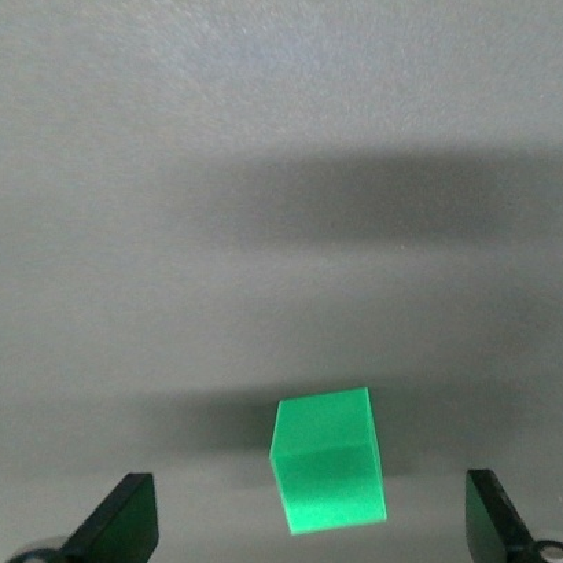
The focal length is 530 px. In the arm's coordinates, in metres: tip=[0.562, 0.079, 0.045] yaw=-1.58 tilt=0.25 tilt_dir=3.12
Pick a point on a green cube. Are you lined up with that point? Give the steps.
Green cube: pixel (330, 460)
Where the gripper would land: (315, 476)
Gap right in the image ≈ 0.005 m
Gap up in the image ≈ 0.006 m
Image right, in the arm's axes = (cos(yaw), sin(yaw)) = (cos(-1.58), sin(-1.58)) = (-0.009, -1.000)
Image up, in the arm's axes = (-sin(yaw), cos(yaw)) = (1.000, -0.009)
Move = gap right × image right + gap up × image up = 0.005 × (-0.009, -1.000) + 0.006 × (1.000, -0.009) = (0.006, -0.005) m
Goal = tip + move = (0.562, 0.079) + (0.006, -0.005) = (0.568, 0.074) m
Distance to move = √(0.006² + (-0.005)²) = 0.008 m
Lined up (within 0.02 m)? 0.008 < 0.02, so yes
